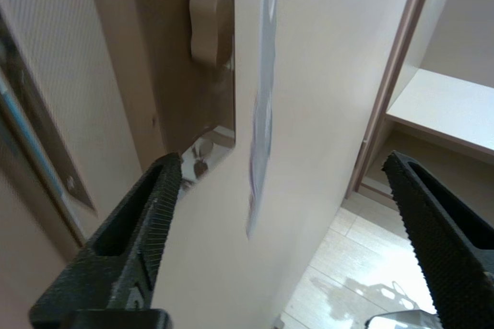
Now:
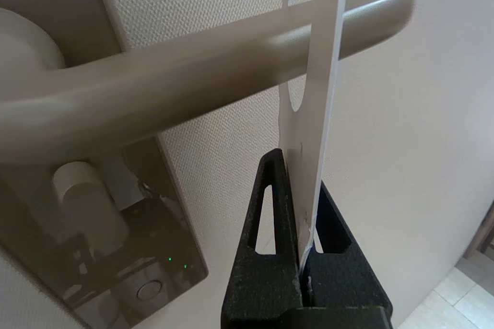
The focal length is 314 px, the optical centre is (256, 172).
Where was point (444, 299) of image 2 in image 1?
[338, 232]
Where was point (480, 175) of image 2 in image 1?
[357, 118]
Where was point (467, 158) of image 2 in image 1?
[352, 101]
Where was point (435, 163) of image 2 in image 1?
[338, 100]
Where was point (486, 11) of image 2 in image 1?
out of view
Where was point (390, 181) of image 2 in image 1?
[317, 110]
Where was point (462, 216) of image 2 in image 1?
[347, 156]
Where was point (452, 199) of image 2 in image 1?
[344, 137]
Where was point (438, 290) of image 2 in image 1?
[332, 227]
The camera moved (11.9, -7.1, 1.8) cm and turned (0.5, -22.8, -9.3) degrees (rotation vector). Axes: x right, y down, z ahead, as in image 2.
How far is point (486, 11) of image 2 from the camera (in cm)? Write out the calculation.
Match in image 1: out of view, so can't triangulate
Depth by eye ≈ 33.3 cm
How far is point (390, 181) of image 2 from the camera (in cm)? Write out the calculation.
Match in image 1: (317, 110)
Lens distortion: small
Without the rotation = (317, 110) rotated by (-0.5, 22.8, 9.3) degrees = (477, 126)
Disparity in x = 477 − 390 = 87 px
Pixels from centre = 477 − 256 = 221 px
Depth = (focal length × move right − pixels from centre × move ahead) / disparity = (314 × 11.9 − 221 × 1.8) / 87 = (3736.6 − 397.8) / 87 = 3338.8 / 87 = 38.4 cm
